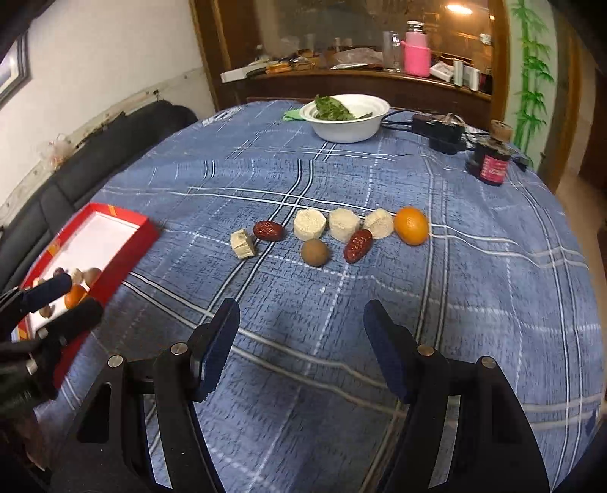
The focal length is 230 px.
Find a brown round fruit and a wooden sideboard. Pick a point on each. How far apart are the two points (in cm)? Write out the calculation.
Brown round fruit: at (315, 252), depth ≈ 17.6 cm
Wooden sideboard: at (403, 91), depth ≈ 52.5 cm
Offset across the image ≈ 54.9 cm
Depth offset = 52.5 - 17.6 = 34.9 cm
Total distance = sqrt(offset across the image^2 + depth offset^2) = sqrt(54.9^2 + 34.9^2) = 65.1 cm
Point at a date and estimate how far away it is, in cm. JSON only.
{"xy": [361, 242], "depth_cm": 18.1}
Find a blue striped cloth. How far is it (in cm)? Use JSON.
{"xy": [302, 413], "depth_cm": 11.1}
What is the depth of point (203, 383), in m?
0.06
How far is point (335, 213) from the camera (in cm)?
20.0
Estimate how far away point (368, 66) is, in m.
0.58
